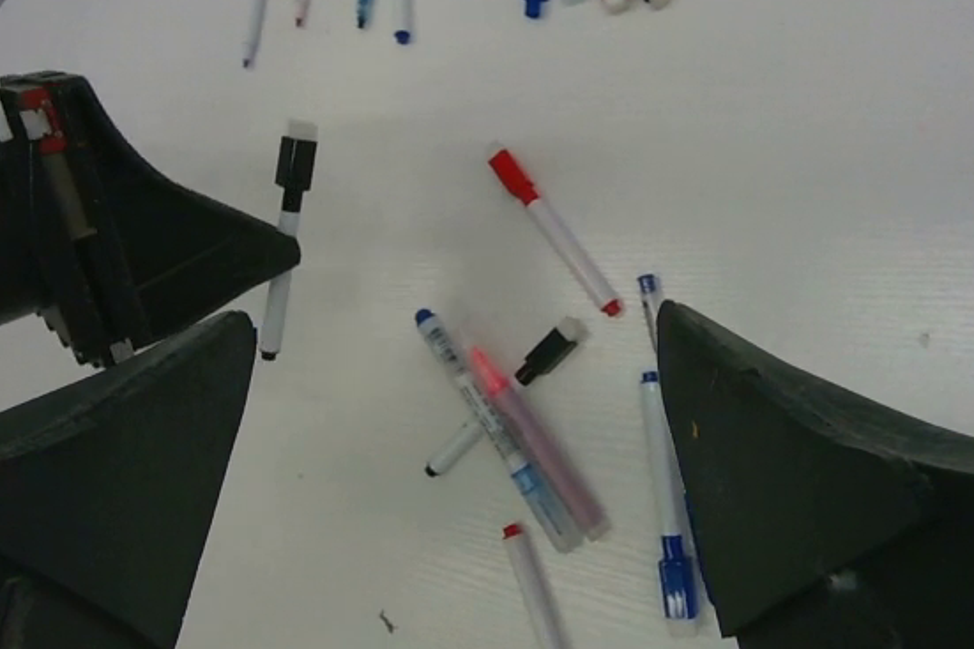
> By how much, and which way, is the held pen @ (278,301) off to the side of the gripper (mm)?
Close to 85 millimeters to the left.
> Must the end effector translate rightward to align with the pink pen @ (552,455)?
Yes
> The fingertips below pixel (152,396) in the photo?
No.
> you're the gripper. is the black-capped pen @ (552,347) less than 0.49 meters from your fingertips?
Yes
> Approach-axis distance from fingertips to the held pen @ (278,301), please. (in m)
0.100 meters more.
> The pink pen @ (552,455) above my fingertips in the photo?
No.
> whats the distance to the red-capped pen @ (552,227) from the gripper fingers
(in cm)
Close to 21.3 centimeters.
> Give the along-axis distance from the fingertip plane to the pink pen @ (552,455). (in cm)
Close to 4.9 centimeters.
